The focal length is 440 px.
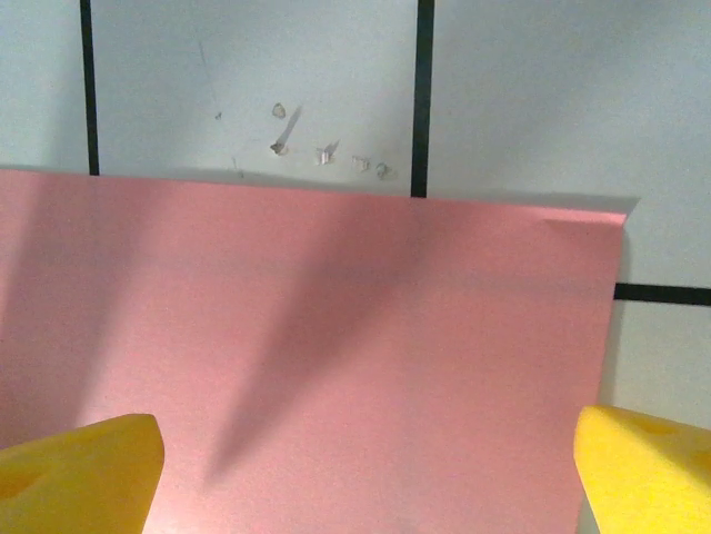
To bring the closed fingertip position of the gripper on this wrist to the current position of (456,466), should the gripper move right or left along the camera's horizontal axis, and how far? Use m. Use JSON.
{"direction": "right", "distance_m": 0.024}

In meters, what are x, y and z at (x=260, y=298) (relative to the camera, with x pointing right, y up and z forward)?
(-0.026, -0.008, 0.122)

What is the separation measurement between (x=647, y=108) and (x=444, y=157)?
4.2 centimetres

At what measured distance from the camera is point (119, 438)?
0.080 m

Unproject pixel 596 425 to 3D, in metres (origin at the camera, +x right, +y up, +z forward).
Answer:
(0.047, -0.030, 0.085)

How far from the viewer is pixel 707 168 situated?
3.50 inches

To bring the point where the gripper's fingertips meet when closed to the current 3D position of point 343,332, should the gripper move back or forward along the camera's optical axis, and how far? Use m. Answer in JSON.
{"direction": "forward", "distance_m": 0.023}

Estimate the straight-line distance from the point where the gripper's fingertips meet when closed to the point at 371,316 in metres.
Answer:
0.031

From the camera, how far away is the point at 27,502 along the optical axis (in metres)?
0.061

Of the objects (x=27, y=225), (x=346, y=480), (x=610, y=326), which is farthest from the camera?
(x=27, y=225)

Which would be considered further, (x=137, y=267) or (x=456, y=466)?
(x=137, y=267)

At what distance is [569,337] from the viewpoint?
10.1cm

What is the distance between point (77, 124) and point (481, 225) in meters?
0.123

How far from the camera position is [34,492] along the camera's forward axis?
63mm

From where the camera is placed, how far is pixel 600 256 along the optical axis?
0.317 ft

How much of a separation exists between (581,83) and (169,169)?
4.23 inches

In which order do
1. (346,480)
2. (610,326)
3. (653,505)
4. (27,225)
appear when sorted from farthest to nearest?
(27,225) → (346,480) → (610,326) → (653,505)

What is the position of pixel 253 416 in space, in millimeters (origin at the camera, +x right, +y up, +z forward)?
(-30, -42, 128)

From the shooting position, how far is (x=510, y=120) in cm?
9.8

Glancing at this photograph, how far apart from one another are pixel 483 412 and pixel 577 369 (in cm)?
2.4

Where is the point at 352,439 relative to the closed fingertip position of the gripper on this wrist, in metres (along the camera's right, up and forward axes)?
(-0.003, -0.012, 0.027)

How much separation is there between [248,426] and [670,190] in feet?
0.400

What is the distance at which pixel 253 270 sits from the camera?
0.400ft

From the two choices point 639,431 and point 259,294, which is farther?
point 259,294

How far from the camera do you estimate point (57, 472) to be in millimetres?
68

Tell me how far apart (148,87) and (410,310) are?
3.81 inches

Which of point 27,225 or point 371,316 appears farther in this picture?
point 27,225
